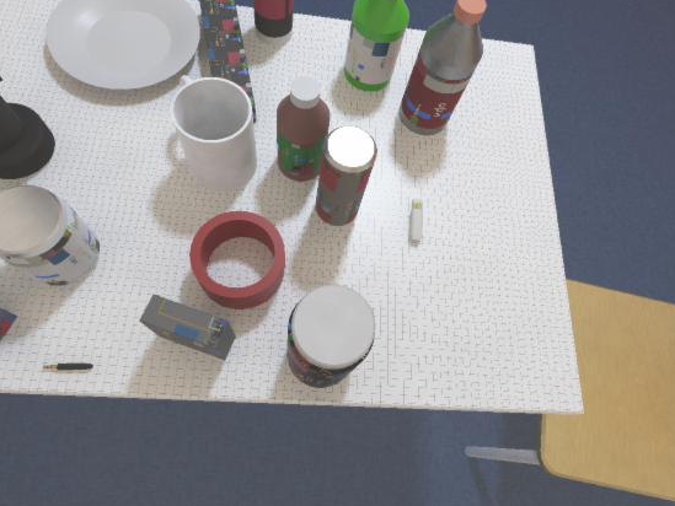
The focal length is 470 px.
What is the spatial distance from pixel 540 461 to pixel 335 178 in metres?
0.826

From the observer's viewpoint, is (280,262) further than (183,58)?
No

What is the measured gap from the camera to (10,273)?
51.2 centimetres

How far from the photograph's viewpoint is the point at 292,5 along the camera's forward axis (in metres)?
0.617

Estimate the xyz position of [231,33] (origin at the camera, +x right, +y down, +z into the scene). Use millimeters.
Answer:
(-136, -283, 613)

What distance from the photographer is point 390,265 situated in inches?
22.08

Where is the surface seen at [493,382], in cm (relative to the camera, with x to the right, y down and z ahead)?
(17.5, 14.6, 52.4)

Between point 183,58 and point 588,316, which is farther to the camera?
point 588,316

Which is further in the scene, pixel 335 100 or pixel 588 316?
pixel 588 316

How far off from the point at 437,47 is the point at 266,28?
0.248 metres

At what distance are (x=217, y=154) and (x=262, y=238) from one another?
0.346 ft

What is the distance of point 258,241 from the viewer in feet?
1.819

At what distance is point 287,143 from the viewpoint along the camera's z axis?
51.9 cm

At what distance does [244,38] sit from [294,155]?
0.779 feet

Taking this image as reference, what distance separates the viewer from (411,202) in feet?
1.952

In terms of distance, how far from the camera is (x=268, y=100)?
62.7cm

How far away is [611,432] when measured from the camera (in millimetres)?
985
